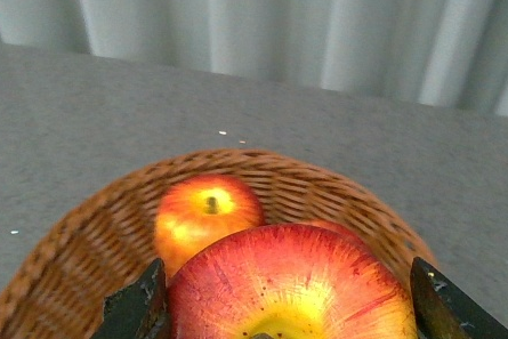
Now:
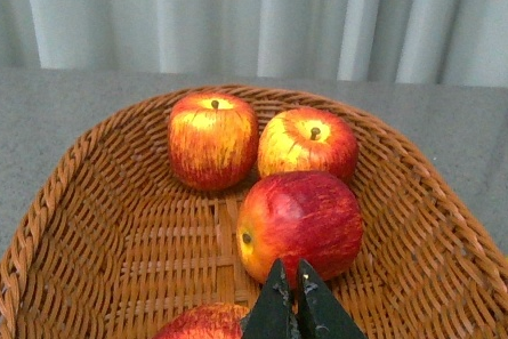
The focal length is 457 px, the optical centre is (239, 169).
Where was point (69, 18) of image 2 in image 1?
[117, 7]
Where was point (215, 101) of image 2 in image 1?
[211, 196]
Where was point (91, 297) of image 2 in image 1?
out of view
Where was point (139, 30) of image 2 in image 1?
[193, 23]
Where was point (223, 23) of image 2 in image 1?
[288, 21]
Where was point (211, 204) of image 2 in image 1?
hidden
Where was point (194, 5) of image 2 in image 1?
[254, 1]
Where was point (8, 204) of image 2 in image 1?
[1, 260]
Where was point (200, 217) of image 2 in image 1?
hidden
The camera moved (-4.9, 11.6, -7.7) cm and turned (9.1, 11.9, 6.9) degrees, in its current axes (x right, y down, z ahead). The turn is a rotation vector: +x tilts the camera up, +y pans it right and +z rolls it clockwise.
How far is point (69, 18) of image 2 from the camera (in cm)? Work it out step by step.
In image 1: (117, 7)
Lens distortion: small
With the camera's turn undone = (117, 7) rotated by (-9.1, -11.9, -6.9) degrees = (0, 97)
Shift in y = 97 - 18 = 79 px
Pixels from centre = 97 - 169 = -72 px
Depth = (focal length × move down - pixels from centre × move ahead) / shift = (457 × 11.6 - (-72) × (-7.7)) / 79 = (5301.2 - 554.4) / 79 = 4746.8 / 79 = 60.1 cm
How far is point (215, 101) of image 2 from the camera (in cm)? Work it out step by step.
In image 1: (211, 196)
Lens distortion: small
With the camera's turn undone = (211, 196) rotated by (-9.1, -11.9, -6.9) degrees = (120, 282)
Shift in y = 282 - 101 = 181 px
Pixels from centre = 282 - 169 = 113 px
Depth = (focal length × move down - pixels from centre × move ahead) / shift = (457 × 11.6 - 113 × (-7.7)) / 181 = (5301.2 - (-870.1)) / 181 = 6171.3 / 181 = 34.1 cm
